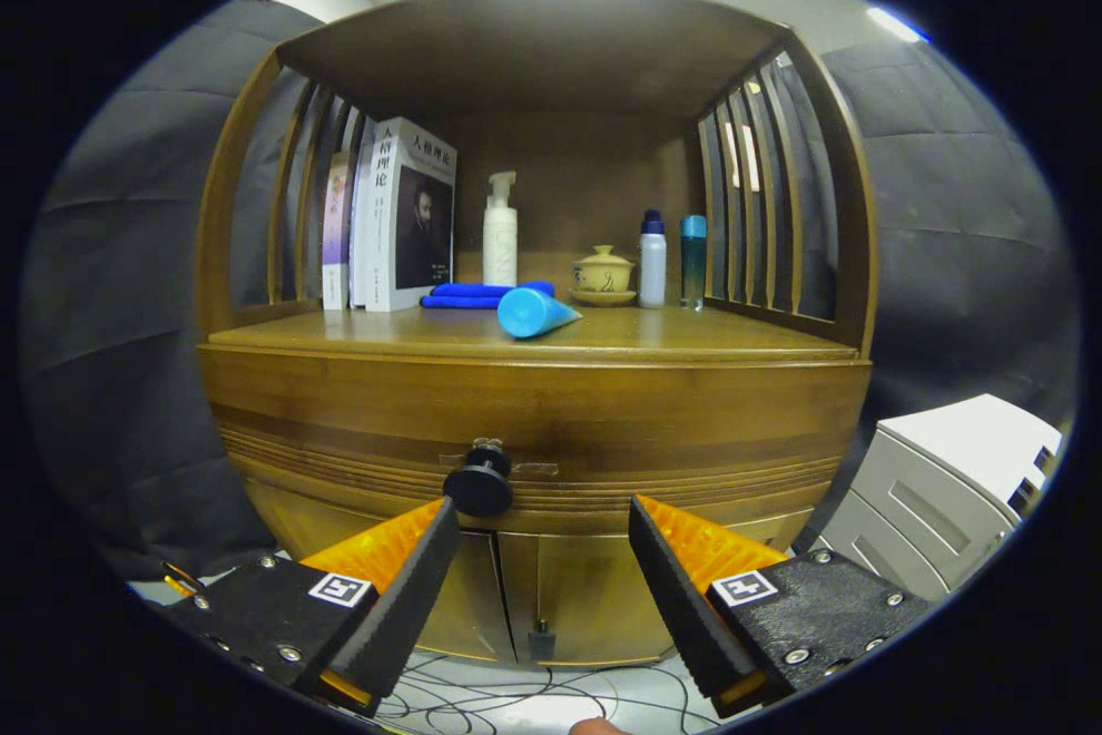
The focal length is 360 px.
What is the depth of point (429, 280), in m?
0.447
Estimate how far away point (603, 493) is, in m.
0.204
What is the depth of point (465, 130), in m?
0.490
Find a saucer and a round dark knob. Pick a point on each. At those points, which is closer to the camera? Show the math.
Saucer: at (594, 297), depth ≈ 41.2 cm
Round dark knob: at (475, 483), depth ≈ 17.0 cm
Depths: 17.0 < 41.2
Closer to the camera: round dark knob
